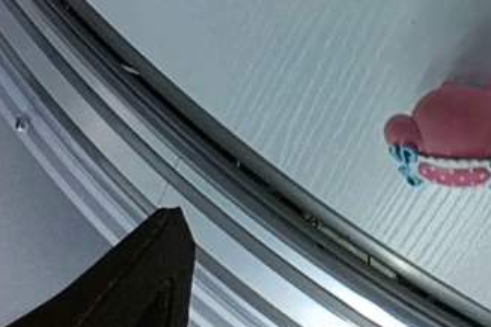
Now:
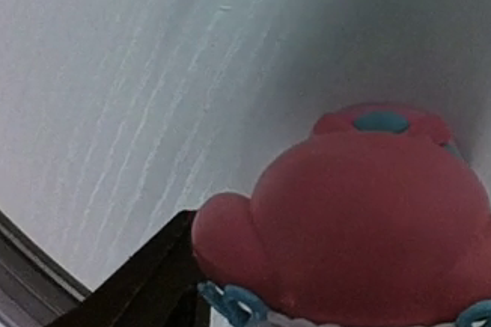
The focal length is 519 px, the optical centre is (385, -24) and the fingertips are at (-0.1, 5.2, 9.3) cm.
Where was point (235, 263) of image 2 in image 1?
[404, 137]
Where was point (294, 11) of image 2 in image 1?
[430, 29]
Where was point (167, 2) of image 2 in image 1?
[362, 25]
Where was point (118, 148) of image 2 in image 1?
[330, 104]
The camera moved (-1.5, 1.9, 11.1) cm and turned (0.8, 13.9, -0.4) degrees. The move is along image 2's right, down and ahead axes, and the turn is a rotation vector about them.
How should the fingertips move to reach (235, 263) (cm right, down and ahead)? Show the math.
Same point in image 1: (404, 137)
Lens distortion: too large to triangulate
Depth by eye: about 6.3 cm
Right of the camera: about -2.1 cm
Down from the camera: about 4.0 cm
Offset = (right, down, depth) - fingertips = (-2.1, 4.0, 6.3) - (-0.1, 5.2, 9.3) = (-2.0, -1.2, -3.0) cm
Would closing now pinch that exact spot? no
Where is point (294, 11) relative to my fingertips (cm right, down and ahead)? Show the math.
Same point in image 1: (430, 29)
Lens distortion: small
With the camera's turn undone = (430, 29) rotated by (-0.8, -13.9, 0.4) degrees = (303, 37)
Parallax in y = 37 - 11 = 26 px
Pixels from centre = 37 - (-24) = 61 px
Depth = (focal length * move down - pixels from centre * move ahead) / parallax = (519 * 1.9 - 61 * 11.1) / 26 = (986.1 - 677.1) / 26 = 309 / 26 = 11.9 cm
Right of the camera = (x - centre x) * depth / focal length = (294 - 385) * 11.9 / 519 = -2.1 cm
Down from the camera = (y - centre y) * depth / focal length = (11 - (-24)) * 11.9 / 519 = 0.8 cm
Offset = (right, down, depth) - fingertips = (-2.1, 0.8, 11.9) - (-0.1, 5.2, 9.3) = (-2.0, -4.4, 2.6) cm
Would closing now pinch that exact spot? no
